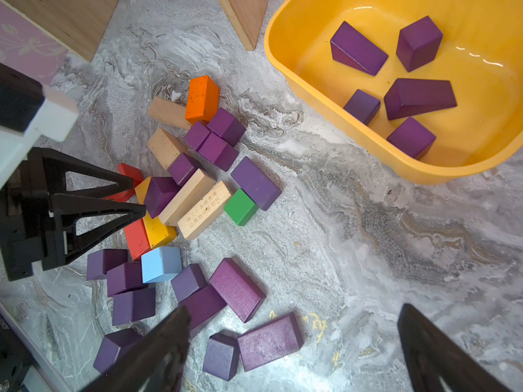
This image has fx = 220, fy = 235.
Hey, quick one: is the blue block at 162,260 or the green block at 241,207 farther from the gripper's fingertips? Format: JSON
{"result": "blue block"}
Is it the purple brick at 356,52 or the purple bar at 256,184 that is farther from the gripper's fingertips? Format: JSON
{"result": "purple brick"}
